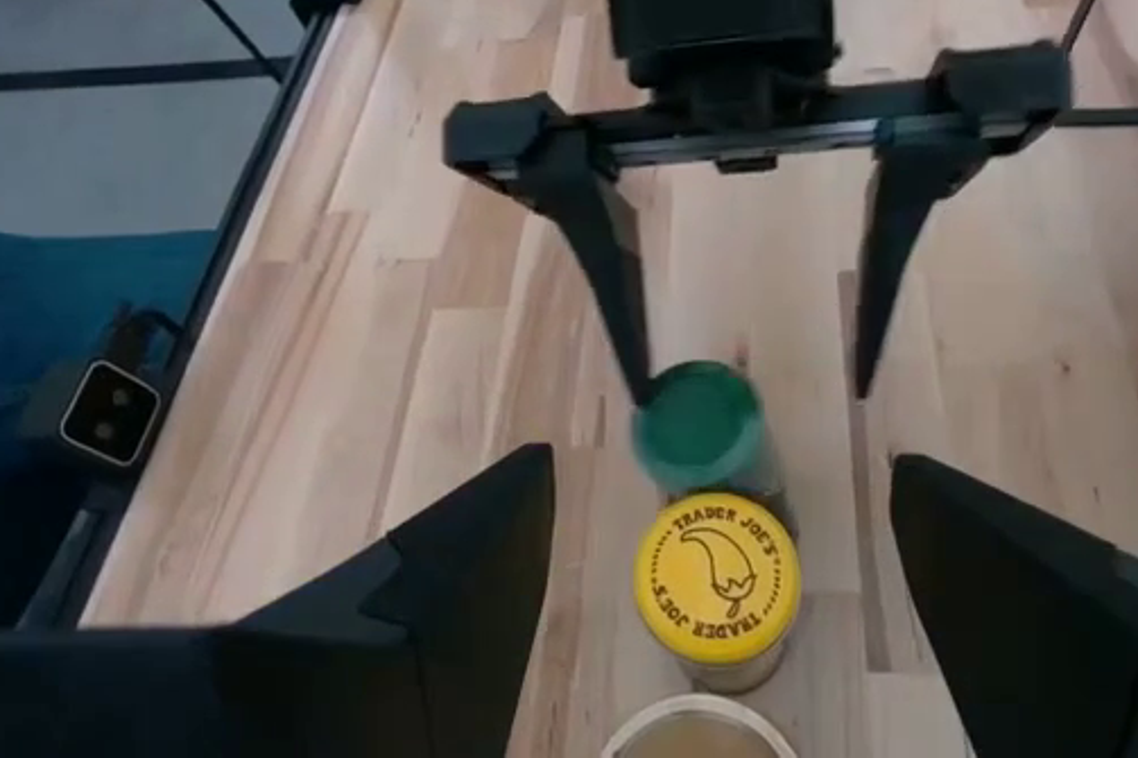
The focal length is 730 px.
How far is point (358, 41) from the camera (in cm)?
54.1
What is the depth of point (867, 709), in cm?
28.6
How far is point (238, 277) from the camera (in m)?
0.44
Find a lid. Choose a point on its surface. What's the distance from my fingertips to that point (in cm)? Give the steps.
Where the fingertips would meet: at (730, 481), depth: about 10.9 cm
Lid: at (718, 575), depth: about 21.0 cm
Forward = object depth - fingertip depth = 21.0 - 10.9 = 10.1 cm
Right of the fingertips: about 0.6 cm
Down from the fingertips: about 4.4 cm
Total distance = sqrt(forward^2 + right^2 + down^2) = sqrt(10.1^2 + 0.6^2 + 4.4^2) = 11.0 cm
